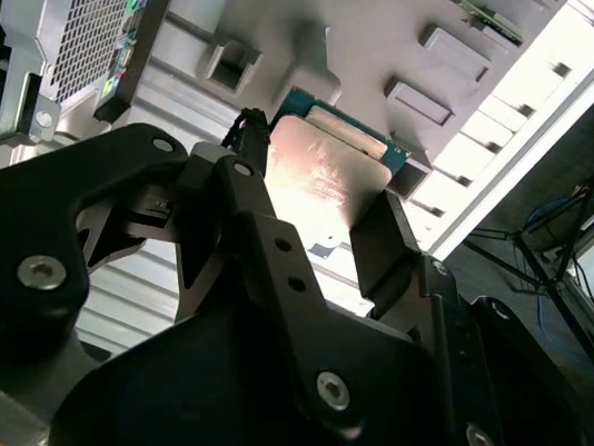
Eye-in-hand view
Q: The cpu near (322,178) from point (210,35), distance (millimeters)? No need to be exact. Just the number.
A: 248
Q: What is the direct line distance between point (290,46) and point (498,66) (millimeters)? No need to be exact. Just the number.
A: 165
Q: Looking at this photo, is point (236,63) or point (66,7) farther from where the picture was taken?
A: point (236,63)
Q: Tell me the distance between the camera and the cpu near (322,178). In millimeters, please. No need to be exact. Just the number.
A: 150
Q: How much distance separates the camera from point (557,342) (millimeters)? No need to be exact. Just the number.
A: 1712
